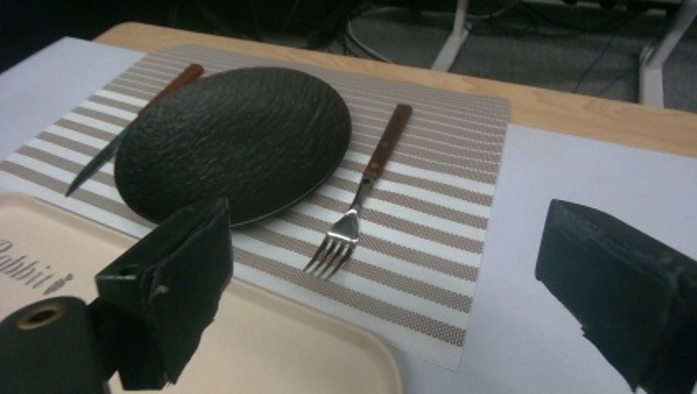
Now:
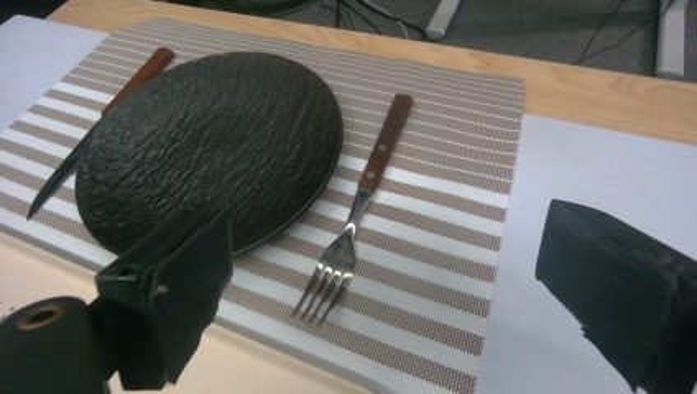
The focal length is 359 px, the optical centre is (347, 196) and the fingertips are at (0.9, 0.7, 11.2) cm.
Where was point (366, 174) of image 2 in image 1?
[370, 165]
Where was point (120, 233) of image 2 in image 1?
[152, 204]
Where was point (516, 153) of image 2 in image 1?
[502, 153]
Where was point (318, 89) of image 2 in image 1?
[330, 97]
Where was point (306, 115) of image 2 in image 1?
[319, 117]
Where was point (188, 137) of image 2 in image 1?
[214, 132]
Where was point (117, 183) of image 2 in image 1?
[150, 166]
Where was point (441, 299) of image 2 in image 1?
[435, 267]
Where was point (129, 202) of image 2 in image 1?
[160, 182]
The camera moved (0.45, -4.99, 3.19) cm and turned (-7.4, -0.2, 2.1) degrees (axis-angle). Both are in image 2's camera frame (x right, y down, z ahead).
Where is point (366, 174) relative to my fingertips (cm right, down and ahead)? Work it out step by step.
In image 1: (370, 165)
Lens distortion: small
Without the rotation = (370, 165) rotated by (7.4, 0.2, -2.1) degrees = (370, 117)
Parallax in y = 117 - 174 = -57 px
Pixels from centre = 117 - 196 = -79 px
Depth = (focal length * move down - pixels from centre * move ahead) / parallax = (359 * (-4.99) - (-79) * 3.19) / (-57) = (-1791.41 - (-252.01)) / (-57) = -1539.4 / (-57) = 27.0 cm
Right of the camera = (x - centre x) * depth / focal length = (366 - 347) * 27.0 / 359 = 1.4 cm
Down from the camera = (y - centre y) * depth / focal length = (174 - 196) * 27.0 / 359 = -1.7 cm
Offset = (right, down, depth) - fingertips = (1.4, -1.7, 27.0) - (0.9, 0.7, 11.2) = (0.5, -2.4, 15.8) cm
Is that point where the fingertips would close? no
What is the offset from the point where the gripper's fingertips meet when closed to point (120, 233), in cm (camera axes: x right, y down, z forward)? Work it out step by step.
In image 1: (152, 204)
Lens distortion: small
Without the rotation = (152, 204) rotated by (7.4, 0.2, -2.1) degrees = (152, 165)
Parallax in y = 165 - 233 = -68 px
Pixels from centre = 165 - 196 = -31 px
Depth = (focal length * move down - pixels from centre * move ahead) / parallax = (359 * (-4.99) - (-31) * 3.19) / (-68) = (-1791.41 - (-98.89)) / (-68) = -1692.52 / (-68) = 24.9 cm
Right of the camera: about -15.9 cm
Down from the camera: about 2.6 cm
Offset = (right, down, depth) - fingertips = (-15.9, 2.6, 24.9) - (0.9, 0.7, 11.2) = (-16.8, 1.9, 13.7) cm
Is that point where the fingertips would close? no
